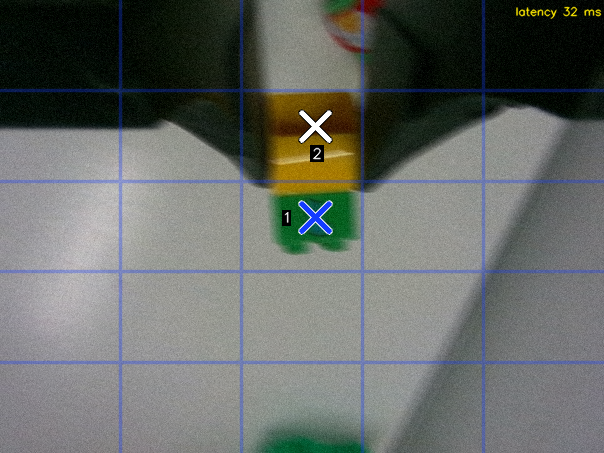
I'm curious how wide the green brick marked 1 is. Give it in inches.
0.7 inches

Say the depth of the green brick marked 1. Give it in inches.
5.7 inches

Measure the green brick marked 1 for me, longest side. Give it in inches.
1.2 inches

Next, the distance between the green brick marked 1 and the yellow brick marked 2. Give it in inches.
1.4 inches

